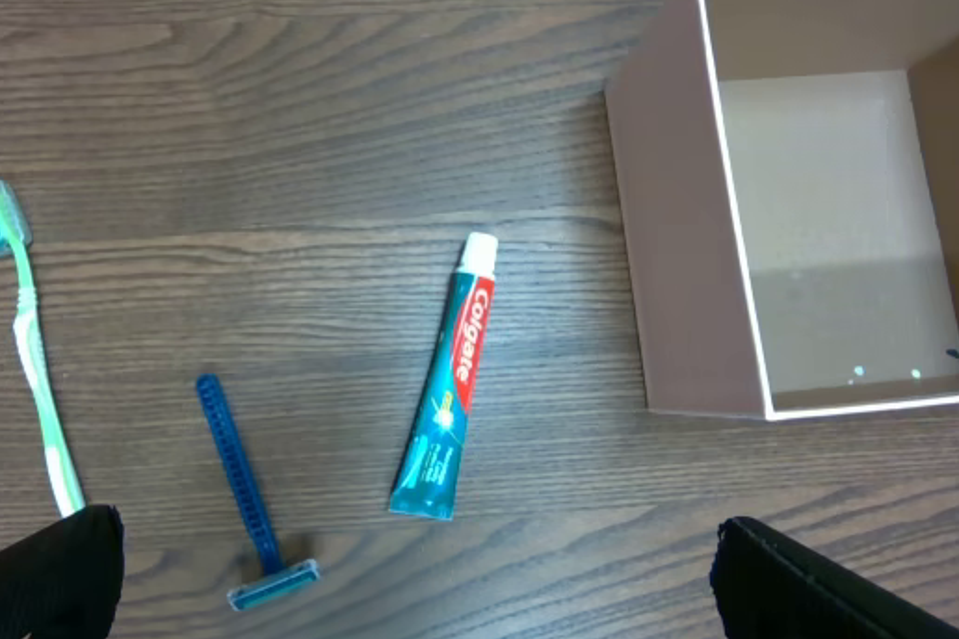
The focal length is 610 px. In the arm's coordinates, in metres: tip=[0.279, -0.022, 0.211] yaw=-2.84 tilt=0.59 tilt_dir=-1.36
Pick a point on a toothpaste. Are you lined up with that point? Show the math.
Toothpaste: at (450, 389)
Where the gripper would land: (394, 445)
Error right in the picture ≈ 0.027 m
Error up in the picture ≈ 0.029 m
Picture right, in the arm's axes = (cos(yaw), sin(yaw)) = (cos(-2.84), sin(-2.84)) = (-0.955, -0.297)
Picture up, in the arm's axes = (-sin(yaw), cos(yaw)) = (0.297, -0.955)
Move = error right × picture right + error up × picture up = 0.027 × (-0.955, -0.297) + 0.029 × (0.297, -0.955) = (-0.017, -0.036) m
New position = tip + move = (0.279, -0.022) + (-0.017, -0.036) = (0.262, -0.058) m
Distance to move = √((-0.017)² + (-0.036)²) = 0.040 m
Lined up (within 0.02 m)? 0.040 ≥ 0.02, so no
